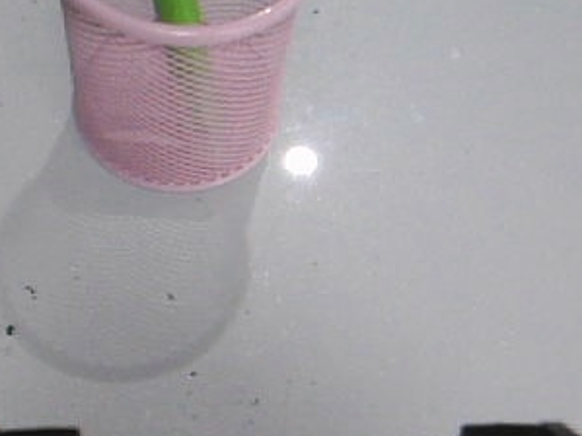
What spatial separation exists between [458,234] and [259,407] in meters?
0.103

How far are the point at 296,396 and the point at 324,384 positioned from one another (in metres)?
0.011

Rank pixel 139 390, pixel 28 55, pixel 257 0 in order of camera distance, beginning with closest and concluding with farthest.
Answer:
pixel 139 390 < pixel 257 0 < pixel 28 55

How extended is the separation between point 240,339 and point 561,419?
0.376 ft

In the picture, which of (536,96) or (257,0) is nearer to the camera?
(257,0)

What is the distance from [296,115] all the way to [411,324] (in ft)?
0.315

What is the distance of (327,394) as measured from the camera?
1.081ft

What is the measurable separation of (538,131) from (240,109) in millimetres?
135

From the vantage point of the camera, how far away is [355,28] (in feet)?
1.337

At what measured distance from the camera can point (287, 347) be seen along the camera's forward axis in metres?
0.336

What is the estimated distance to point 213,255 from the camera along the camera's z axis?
0.349 m

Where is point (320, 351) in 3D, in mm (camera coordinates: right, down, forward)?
(10, 47, 337)

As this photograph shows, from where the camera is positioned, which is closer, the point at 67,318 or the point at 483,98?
the point at 67,318

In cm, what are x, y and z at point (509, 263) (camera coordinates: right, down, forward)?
(8.1, 1.7, 36.3)

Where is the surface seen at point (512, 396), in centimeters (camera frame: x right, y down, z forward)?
(7.7, 6.2, 33.8)

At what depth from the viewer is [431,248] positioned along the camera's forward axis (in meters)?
0.362

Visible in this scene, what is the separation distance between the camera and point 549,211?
0.376m

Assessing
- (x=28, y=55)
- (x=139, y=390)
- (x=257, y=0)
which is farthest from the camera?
(x=28, y=55)

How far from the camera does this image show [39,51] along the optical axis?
38.2 centimetres

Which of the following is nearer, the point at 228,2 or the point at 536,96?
the point at 228,2

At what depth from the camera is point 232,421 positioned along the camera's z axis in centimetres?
32.1

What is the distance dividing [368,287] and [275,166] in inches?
2.36

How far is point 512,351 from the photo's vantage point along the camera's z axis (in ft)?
1.136
